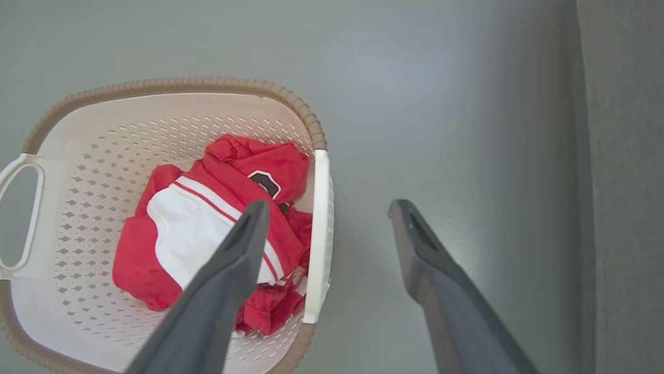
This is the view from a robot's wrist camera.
Relative to the camera, the spot at (61, 270) sits at a depth of 283 mm.
Judging by eye, the spot at (264, 295) is 288 mm from the camera.
Measured from the camera, the spot at (434, 309) is 76 mm away.
The direct distance between the spot at (61, 270) and the spot at (476, 85) works out to 477 mm.
The depth of the spot at (97, 169) is 314 mm.
Seen from the camera, the spot at (69, 336) lies at a depth of 250 mm.
The depth of the spot at (476, 85) is 358 mm.
